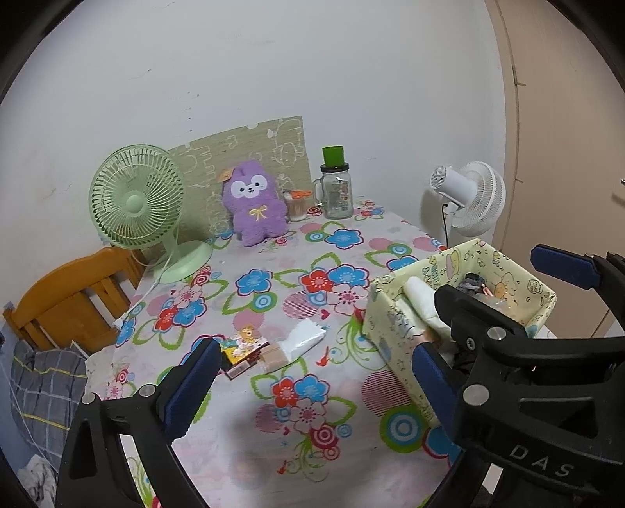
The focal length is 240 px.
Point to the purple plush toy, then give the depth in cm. 256,203, 54.5 centimetres
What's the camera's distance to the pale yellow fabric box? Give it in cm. 21.9
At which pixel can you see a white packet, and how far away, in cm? 302,340, 29.8 centimetres
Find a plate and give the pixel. can't see any plate
